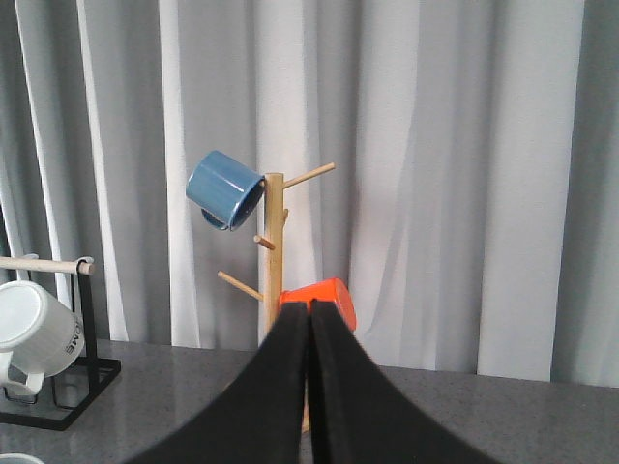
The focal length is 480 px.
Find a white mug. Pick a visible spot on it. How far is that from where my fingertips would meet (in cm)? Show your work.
Where the fingertips would meet: at (318, 351), depth: about 11.7 cm
White mug: at (42, 333), depth: about 51.8 cm
Ahead = object depth - fingertip depth = 51.8 - 11.7 = 40.1 cm
Right of the fingertips: about -28.8 cm
Down from the fingertips: about 9.0 cm
Total distance = sqrt(ahead^2 + right^2 + down^2) = sqrt(40.1^2 + (-28.8)^2 + 9.0^2) = 50.2 cm
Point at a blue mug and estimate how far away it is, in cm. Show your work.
Pixel: (224, 188)
Opposite edges: (192, 174), (252, 209)
Size in the image = sqrt((252 - 192)^2 + (209 - 174)^2) = 69 px
Actual size: about 8.1 cm
Depth = focal length * actual size / size in the image = 480 * 8.1 / 69 = 56.3 cm
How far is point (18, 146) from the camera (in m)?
0.724
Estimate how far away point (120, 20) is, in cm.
65.7
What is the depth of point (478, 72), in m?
0.594
